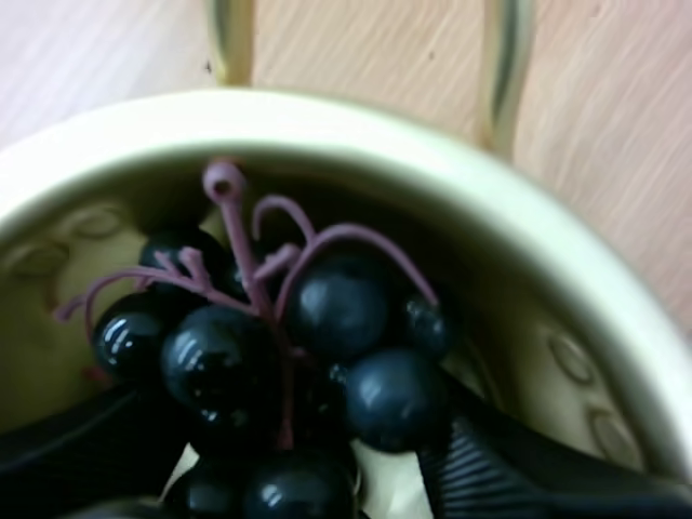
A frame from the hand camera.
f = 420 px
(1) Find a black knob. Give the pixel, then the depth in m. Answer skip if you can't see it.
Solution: skip
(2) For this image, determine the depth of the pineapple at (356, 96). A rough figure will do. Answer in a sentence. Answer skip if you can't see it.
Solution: skip
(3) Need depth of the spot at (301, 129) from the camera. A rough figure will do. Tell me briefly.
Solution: Estimated at 0.07 metres.
